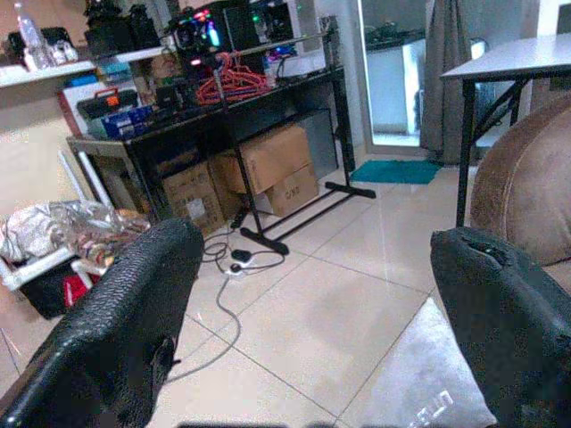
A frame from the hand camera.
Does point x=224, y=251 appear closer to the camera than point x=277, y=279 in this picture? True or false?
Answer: False.
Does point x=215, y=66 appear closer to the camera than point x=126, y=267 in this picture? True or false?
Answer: False.
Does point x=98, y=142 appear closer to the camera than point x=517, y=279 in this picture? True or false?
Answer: False.
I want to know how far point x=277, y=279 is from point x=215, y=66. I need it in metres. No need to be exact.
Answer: 0.9
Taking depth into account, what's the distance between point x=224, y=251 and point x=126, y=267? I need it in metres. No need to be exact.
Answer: 1.8
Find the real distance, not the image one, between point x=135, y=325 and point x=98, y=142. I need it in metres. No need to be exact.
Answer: 1.6
